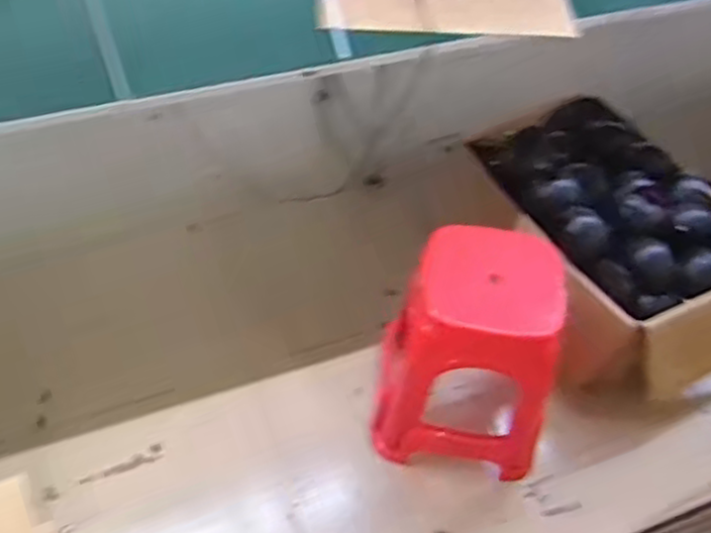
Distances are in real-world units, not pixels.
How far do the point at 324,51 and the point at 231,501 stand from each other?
3.138ft

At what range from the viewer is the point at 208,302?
1808 mm

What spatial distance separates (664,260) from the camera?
5.277 ft

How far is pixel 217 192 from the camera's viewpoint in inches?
70.87

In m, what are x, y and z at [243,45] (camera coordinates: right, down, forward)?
(-0.209, -0.414, 1.372)

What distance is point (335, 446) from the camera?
1665mm

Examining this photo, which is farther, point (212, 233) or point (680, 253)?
point (212, 233)

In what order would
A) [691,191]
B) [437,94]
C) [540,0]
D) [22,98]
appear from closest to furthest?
[22,98]
[540,0]
[691,191]
[437,94]

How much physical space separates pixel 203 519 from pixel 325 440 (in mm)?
314

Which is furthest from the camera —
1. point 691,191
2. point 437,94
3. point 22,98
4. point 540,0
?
point 437,94

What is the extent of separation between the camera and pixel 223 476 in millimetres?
1604

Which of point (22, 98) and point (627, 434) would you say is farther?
point (627, 434)

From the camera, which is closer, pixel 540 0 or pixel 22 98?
pixel 22 98

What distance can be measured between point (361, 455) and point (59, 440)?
0.70 metres

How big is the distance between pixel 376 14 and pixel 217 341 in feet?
2.84

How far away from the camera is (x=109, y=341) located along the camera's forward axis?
1724 millimetres

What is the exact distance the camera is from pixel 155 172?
5.777 ft

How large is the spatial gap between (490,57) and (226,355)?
4.064 feet

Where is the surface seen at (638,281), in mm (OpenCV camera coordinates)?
(627, 32, 1619)

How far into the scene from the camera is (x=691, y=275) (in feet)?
5.24

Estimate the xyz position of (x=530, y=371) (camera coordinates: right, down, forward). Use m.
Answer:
(0.327, 0.197, 1.364)

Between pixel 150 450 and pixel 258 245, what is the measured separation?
54.8 cm

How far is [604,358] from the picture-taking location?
1.67 m
